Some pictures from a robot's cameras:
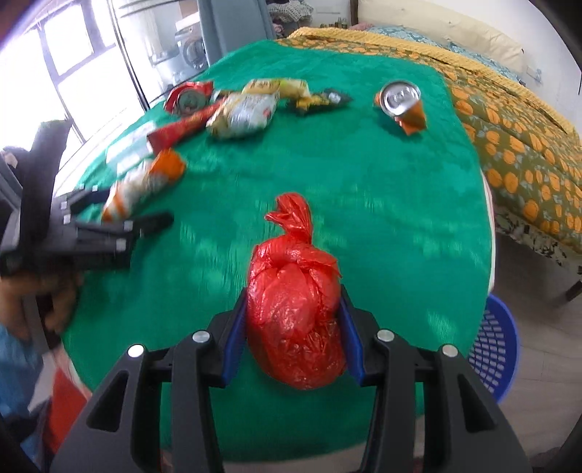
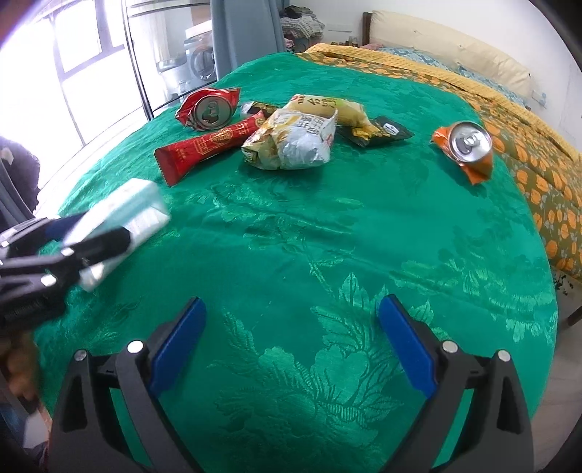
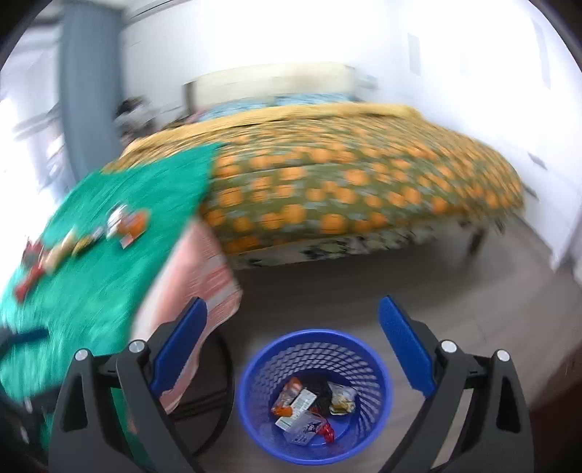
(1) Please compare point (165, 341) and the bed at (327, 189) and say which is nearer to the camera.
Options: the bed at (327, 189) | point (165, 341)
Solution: point (165, 341)
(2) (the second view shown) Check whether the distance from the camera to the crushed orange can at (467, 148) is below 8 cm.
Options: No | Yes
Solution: No
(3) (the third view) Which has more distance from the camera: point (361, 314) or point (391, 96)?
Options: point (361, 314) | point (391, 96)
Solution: point (391, 96)
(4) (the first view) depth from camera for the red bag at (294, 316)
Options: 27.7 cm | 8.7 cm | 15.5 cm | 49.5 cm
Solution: 8.7 cm
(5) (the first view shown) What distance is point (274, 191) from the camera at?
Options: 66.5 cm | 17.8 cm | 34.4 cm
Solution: 17.8 cm
